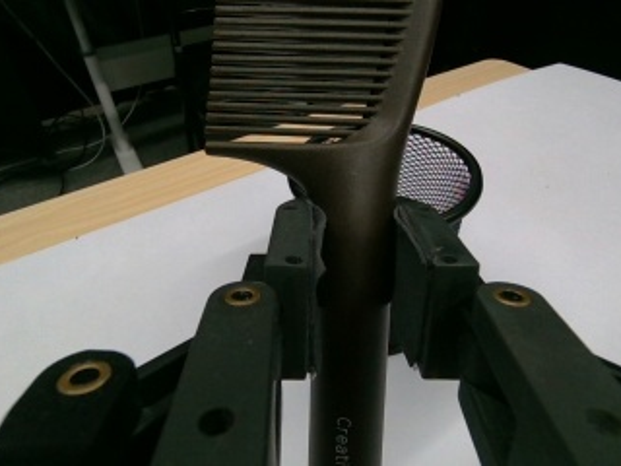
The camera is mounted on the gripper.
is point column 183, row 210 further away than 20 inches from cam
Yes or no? no
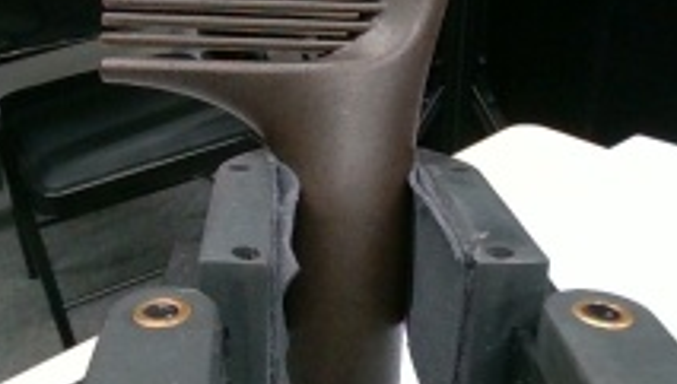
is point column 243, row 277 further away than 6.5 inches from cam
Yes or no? no
